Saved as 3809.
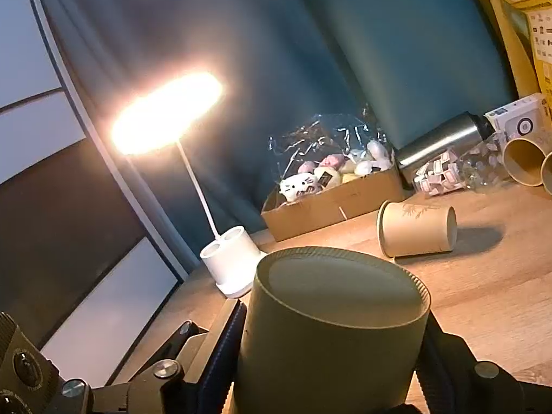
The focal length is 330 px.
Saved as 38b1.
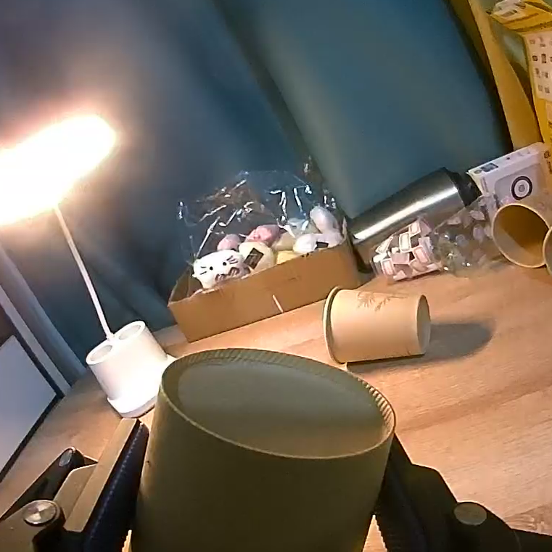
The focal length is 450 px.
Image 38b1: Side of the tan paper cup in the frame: right.
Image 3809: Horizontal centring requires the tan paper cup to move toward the left.
